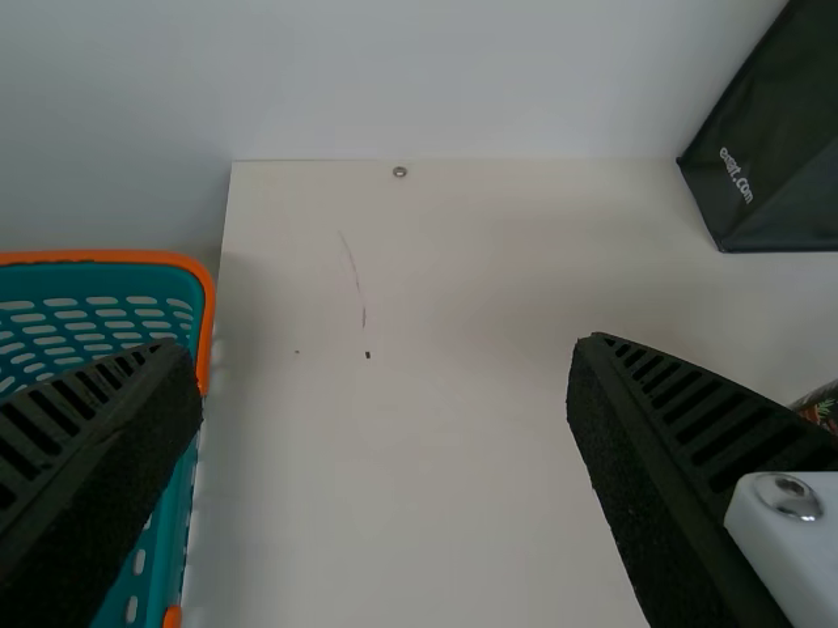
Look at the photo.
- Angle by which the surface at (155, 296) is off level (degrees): 83°
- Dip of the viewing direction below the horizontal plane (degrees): 61°
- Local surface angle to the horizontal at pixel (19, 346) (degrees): 82°
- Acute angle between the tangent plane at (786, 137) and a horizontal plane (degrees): 86°
